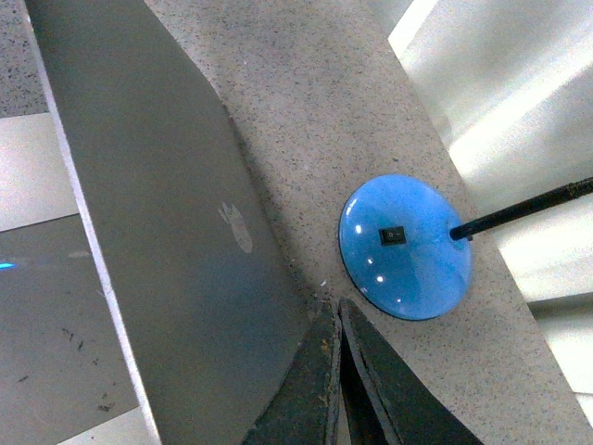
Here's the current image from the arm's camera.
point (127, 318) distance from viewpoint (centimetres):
7.2
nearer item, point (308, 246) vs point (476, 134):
point (308, 246)
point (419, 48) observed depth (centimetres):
42.2
